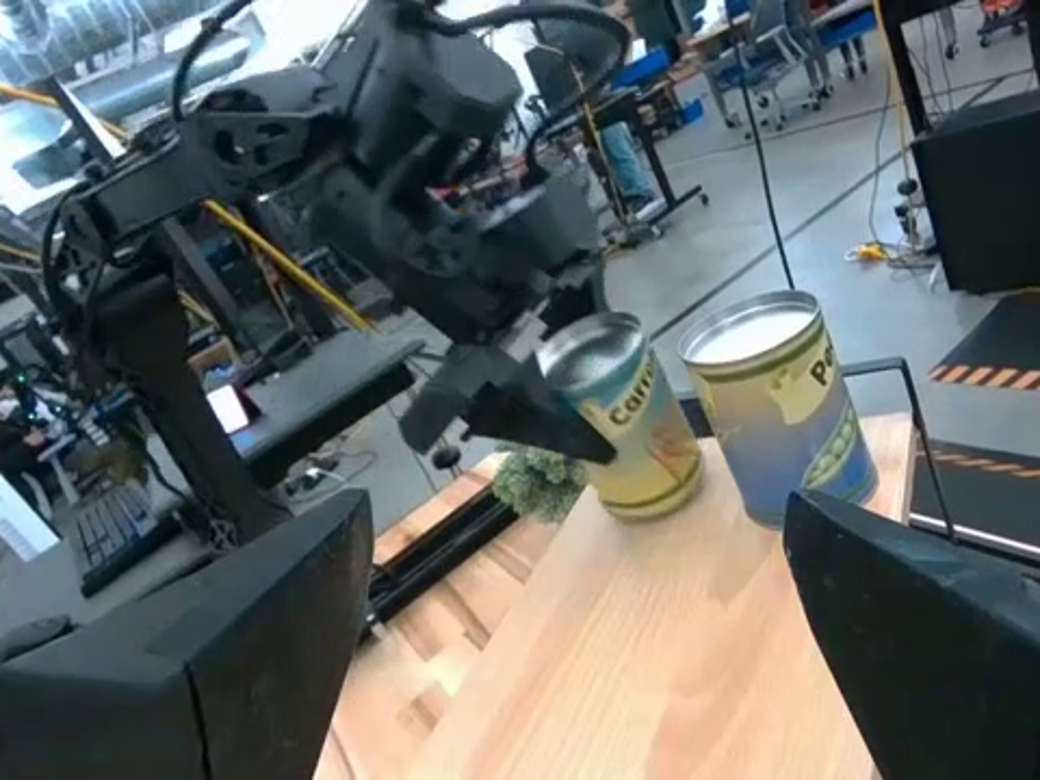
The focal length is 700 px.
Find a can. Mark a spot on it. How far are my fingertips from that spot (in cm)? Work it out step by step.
Where the fingertips would meet: at (590, 514), depth ≈ 10.9 cm
Can: at (757, 354), depth ≈ 30.3 cm
Ahead = object depth − fingertip depth = 30.3 − 10.9 = 19.4 cm
Right of the fingertips ≈ 9.1 cm
Down from the fingertips ≈ -3.6 cm
Straight-line distance = √(ahead² + right² + down²) = √(19.4² + 9.1² + (-3.6)²) = 21.7 cm
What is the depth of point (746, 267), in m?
3.445
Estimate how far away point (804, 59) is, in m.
4.908
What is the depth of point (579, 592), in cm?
37.7
